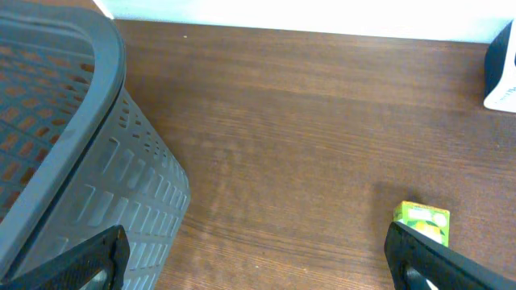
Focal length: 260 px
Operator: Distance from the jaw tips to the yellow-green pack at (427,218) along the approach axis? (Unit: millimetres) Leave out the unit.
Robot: 176
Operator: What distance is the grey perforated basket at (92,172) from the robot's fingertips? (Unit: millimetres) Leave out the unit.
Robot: 135
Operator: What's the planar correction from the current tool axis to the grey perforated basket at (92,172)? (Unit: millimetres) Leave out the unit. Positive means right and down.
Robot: (-110, 20)
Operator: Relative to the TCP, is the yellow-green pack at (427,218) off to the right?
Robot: Yes
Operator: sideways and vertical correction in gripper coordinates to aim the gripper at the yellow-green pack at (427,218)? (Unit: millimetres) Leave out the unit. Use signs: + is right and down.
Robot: (208, 148)
